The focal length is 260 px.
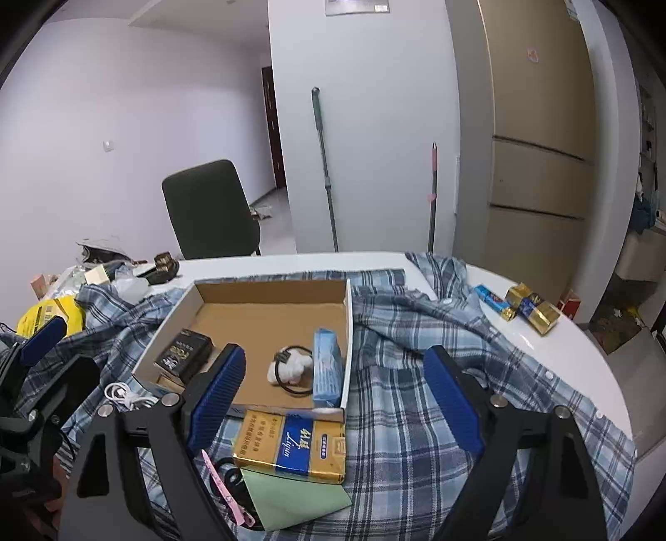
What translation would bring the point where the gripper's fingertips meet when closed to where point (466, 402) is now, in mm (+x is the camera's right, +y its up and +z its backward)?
(43, -5, 60)

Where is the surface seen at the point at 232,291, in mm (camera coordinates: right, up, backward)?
(-146, -20, -357)

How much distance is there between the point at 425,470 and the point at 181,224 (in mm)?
1220

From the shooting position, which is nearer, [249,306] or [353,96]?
[249,306]

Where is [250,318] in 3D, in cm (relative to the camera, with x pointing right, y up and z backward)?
(-11.3, -5.6, -34.1)

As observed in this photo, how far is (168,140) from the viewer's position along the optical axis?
169.0cm

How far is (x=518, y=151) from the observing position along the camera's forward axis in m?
0.62

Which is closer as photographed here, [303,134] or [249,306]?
[249,306]

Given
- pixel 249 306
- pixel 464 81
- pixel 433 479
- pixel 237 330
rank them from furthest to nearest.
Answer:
pixel 464 81 → pixel 249 306 → pixel 237 330 → pixel 433 479

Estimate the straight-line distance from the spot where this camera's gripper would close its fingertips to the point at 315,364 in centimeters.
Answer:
9.6

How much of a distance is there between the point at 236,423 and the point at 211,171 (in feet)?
3.33

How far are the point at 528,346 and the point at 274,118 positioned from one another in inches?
167.65

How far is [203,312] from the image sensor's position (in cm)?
35.7

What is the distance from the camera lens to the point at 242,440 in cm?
16.2

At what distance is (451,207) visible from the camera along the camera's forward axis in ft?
4.14

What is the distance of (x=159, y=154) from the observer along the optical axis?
5.350 feet

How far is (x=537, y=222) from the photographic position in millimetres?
729

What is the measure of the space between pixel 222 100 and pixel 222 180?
231.9cm

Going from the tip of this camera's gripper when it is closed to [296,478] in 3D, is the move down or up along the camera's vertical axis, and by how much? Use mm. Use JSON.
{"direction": "down", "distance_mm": 115}

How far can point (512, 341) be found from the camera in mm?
265

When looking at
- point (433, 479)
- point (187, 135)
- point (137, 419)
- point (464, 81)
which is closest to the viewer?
point (137, 419)

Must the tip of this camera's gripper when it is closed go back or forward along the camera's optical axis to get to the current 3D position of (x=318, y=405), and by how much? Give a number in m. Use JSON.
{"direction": "forward", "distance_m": 0.064}

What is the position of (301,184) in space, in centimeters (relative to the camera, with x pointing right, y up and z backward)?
(-16.9, 52.4, -135.5)

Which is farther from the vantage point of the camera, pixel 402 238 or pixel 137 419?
pixel 402 238

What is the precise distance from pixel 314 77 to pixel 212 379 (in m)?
1.41

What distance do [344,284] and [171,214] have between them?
40.36 inches

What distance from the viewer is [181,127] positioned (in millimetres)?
1806
